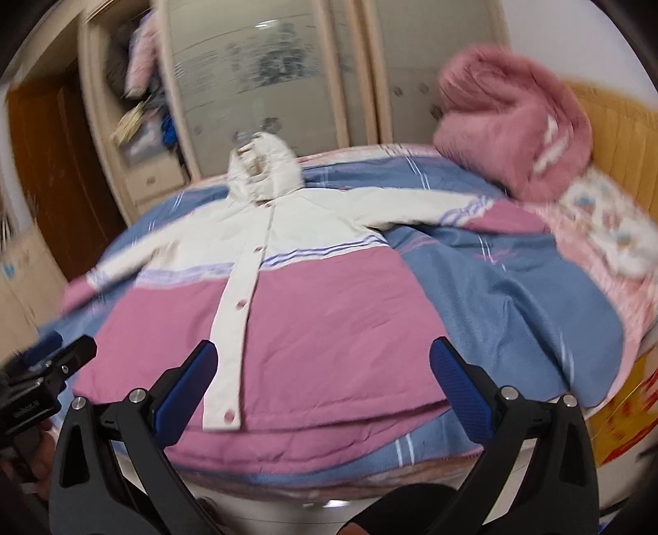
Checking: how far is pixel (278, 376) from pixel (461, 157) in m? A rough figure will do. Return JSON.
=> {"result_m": 0.89}
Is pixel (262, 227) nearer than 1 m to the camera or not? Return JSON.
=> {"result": true}
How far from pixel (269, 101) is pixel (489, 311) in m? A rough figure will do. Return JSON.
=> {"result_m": 1.20}
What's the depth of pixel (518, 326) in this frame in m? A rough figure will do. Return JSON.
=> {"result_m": 0.27}
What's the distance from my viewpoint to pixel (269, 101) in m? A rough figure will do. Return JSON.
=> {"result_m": 0.99}
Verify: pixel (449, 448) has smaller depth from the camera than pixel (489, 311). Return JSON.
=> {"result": true}
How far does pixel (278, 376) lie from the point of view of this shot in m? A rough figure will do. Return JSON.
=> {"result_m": 0.27}
